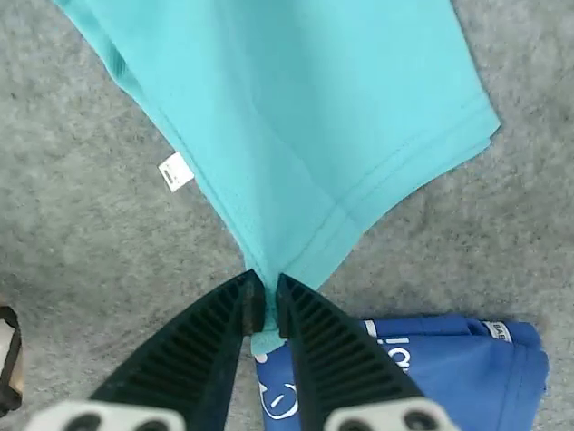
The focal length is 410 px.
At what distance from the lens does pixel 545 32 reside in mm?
198

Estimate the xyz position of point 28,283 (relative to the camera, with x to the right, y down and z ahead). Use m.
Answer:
(-0.143, 0.038, 0.228)

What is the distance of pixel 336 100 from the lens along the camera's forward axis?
0.613ft

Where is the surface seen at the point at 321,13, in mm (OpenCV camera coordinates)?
(14, -85, 174)

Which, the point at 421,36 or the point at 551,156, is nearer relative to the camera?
the point at 421,36

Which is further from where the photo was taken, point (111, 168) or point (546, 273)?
point (546, 273)

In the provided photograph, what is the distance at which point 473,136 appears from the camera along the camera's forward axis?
205 mm

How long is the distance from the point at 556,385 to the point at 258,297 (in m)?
0.29

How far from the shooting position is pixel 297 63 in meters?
0.18

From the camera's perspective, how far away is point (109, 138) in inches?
7.85

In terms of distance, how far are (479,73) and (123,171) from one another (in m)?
0.18

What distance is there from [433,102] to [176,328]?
155mm

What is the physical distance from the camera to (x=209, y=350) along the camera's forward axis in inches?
3.84

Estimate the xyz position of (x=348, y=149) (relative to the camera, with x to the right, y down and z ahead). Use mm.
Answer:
(29, -31, 194)

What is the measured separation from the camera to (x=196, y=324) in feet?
0.34

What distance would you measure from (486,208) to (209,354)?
0.20 m

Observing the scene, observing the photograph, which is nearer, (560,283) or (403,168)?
(403,168)

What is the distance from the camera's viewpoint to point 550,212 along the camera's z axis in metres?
0.24

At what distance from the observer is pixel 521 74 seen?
20.5 cm

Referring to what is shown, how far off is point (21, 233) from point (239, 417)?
18.5cm
